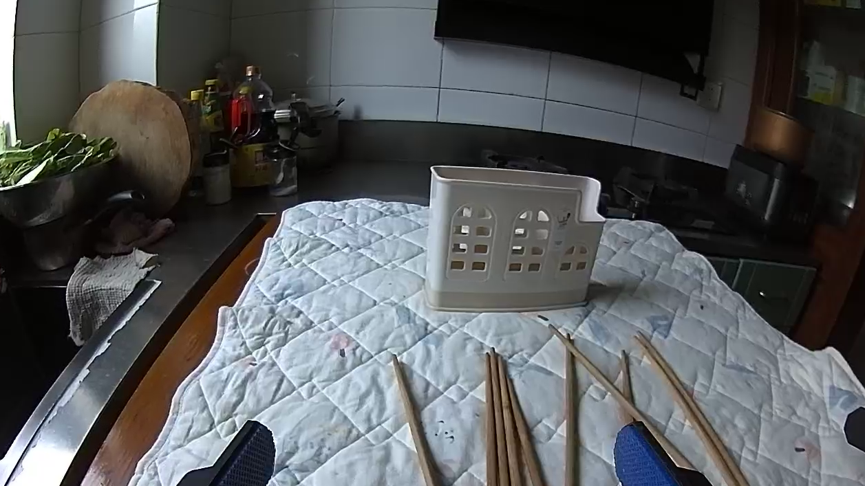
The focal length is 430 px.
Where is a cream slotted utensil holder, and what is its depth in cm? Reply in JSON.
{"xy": [513, 240], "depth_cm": 43.5}
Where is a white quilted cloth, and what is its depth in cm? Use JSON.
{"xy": [338, 383], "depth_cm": 35.5}
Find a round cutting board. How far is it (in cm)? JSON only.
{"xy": [135, 136], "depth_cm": 61.1}
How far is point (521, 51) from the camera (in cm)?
112.5
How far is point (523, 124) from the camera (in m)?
1.248
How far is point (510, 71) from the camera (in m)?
1.156
